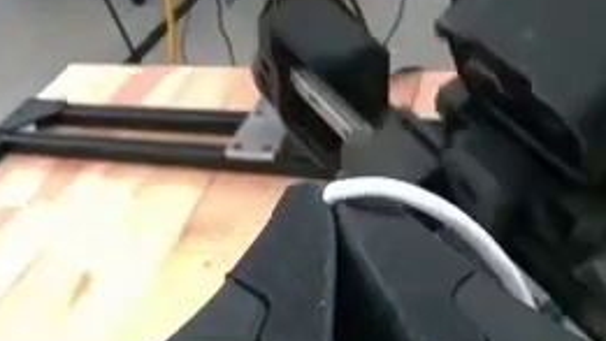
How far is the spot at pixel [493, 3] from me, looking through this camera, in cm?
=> 18.6 cm
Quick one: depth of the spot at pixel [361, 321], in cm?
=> 8.5 cm
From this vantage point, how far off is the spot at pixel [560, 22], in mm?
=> 180 mm
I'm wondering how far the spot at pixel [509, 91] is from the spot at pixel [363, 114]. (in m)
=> 0.068 m
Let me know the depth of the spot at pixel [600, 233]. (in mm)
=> 198 mm
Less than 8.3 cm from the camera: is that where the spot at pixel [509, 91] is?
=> No
